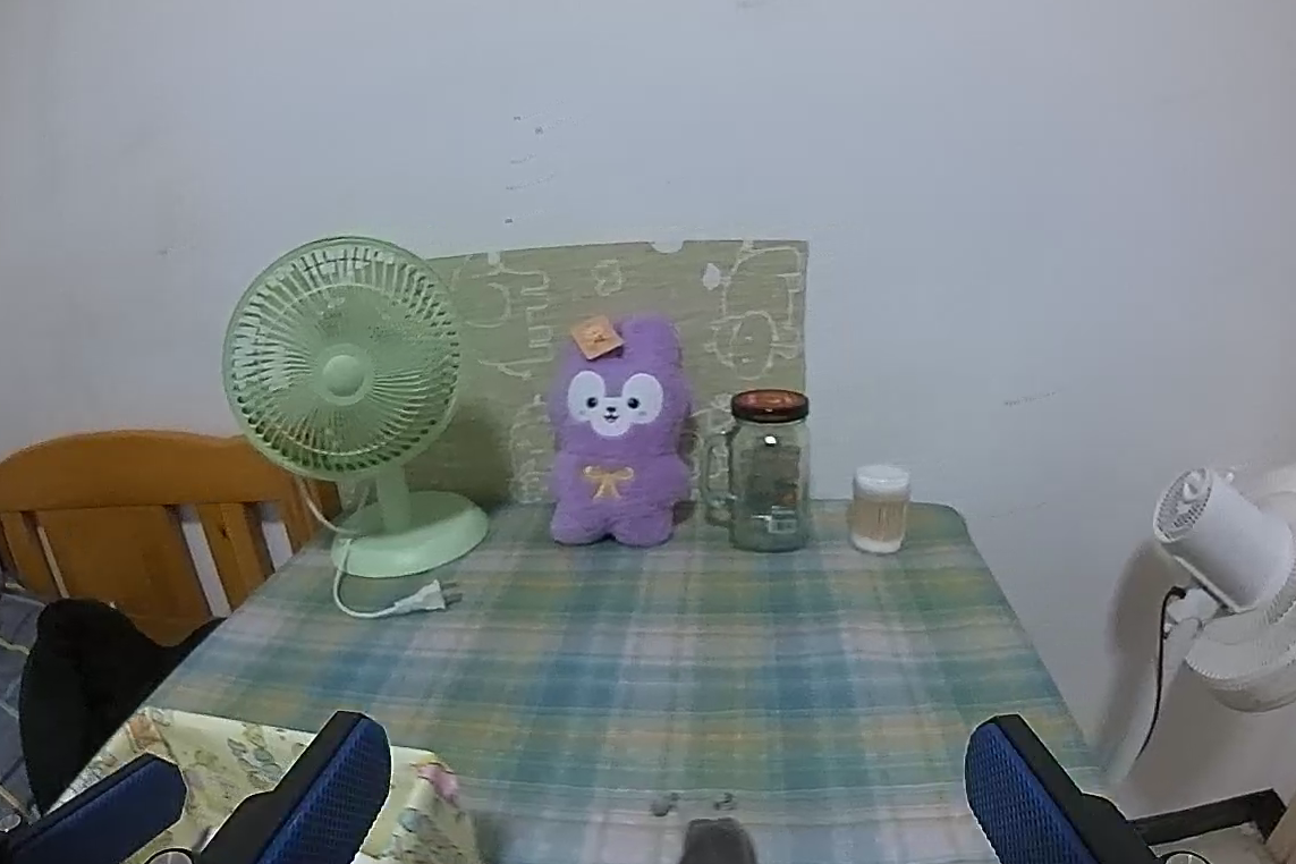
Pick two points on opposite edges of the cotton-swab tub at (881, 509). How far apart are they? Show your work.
True span ≈ 8.6 cm
Opposite edges: (873, 554), (884, 464)
Apparent span = √((884 - 873)² + (554 - 464)²) = 91 px
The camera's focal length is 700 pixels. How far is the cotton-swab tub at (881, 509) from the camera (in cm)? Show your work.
Distance = focal length × true span / apparent span = 700 × 8.6 / 91 = 66.2 cm
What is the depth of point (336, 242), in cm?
48.5
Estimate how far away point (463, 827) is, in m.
0.296
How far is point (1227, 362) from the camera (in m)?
0.640
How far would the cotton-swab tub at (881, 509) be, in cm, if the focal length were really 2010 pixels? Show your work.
Distance = focal length × true span / apparent span = 2010 × 8.6 / 91 = 190.0 cm
